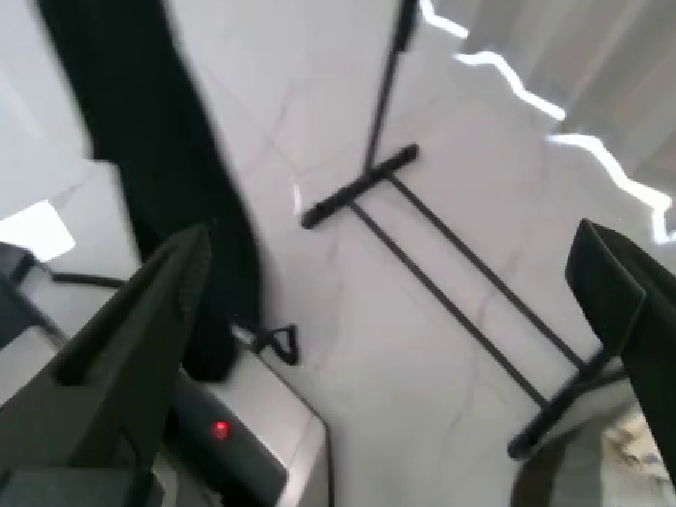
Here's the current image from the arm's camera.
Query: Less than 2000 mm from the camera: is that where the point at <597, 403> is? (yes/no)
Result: Yes
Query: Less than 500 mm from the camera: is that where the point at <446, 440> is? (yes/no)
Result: No
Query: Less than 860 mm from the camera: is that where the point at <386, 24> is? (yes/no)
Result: No
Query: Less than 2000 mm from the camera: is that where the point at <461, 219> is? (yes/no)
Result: Yes
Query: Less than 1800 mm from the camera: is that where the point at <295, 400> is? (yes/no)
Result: Yes
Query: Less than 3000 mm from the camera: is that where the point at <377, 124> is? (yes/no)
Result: Yes
